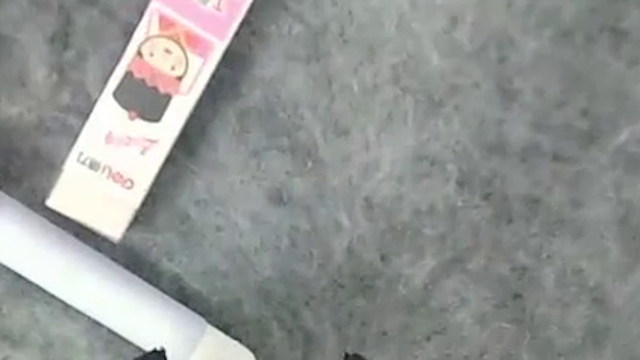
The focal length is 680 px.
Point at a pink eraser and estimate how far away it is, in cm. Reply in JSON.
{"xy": [196, 9], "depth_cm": 12.6}
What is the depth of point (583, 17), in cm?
15.0
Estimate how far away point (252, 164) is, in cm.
14.9
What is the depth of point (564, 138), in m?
0.153
